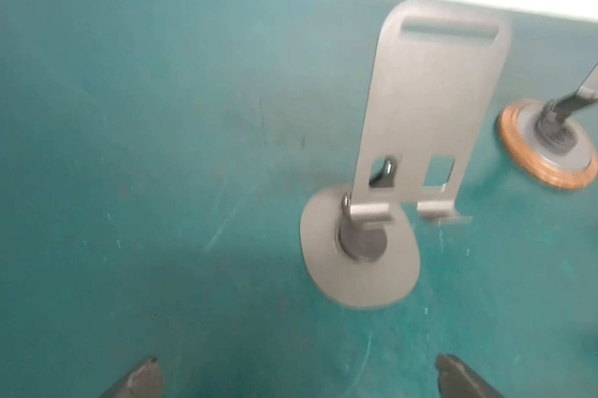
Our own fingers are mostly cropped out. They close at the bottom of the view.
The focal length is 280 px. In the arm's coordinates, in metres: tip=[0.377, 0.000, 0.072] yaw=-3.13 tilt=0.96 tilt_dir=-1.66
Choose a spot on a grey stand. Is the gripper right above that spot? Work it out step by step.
Grey stand: pixel (443, 49)
Where the gripper would land: (278, 379)
Error right in the image ~ 0.051 m
Error up in the image ~ 0.106 m
Image right, in the arm's axes = (cos(yaw), sin(yaw)) = (cos(-3.13), sin(-3.13)) = (-1.000, -0.012)
Image up, in the arm's axes = (-sin(yaw), cos(yaw)) = (0.012, -1.000)
Move = error right * image right + error up * image up = 0.051 * (-1.000, -0.012) + 0.106 * (0.012, -1.000) = (-0.050, -0.107) m
Target = tip + move = (0.377, 0.000) + (-0.050, -0.107) = (0.327, -0.107) m
Distance to move = sqrt((-0.050)**2 + (-0.107)**2) = 0.118 m
Lined up (within 0.02 m)? 0.118 >= 0.02, so no
